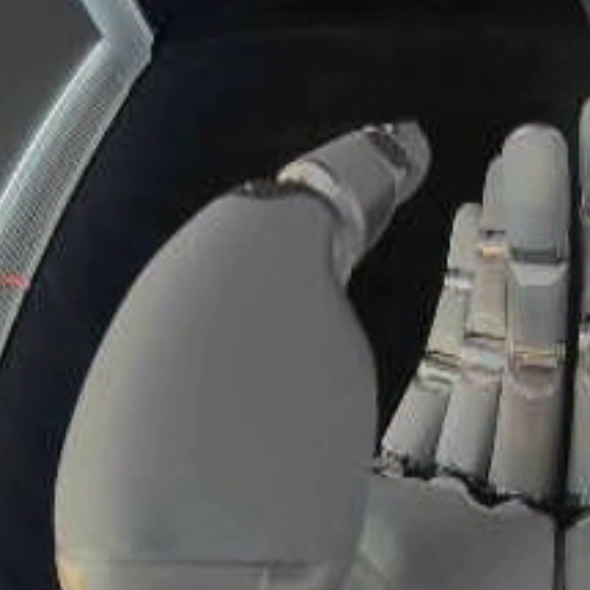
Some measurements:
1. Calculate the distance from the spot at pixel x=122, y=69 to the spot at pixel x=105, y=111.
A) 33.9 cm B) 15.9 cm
B
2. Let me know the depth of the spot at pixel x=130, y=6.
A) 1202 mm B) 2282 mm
A
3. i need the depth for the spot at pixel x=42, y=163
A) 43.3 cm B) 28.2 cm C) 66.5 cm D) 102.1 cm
D
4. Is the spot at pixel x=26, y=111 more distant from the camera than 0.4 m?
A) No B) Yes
B
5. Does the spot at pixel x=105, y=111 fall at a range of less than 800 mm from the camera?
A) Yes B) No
B
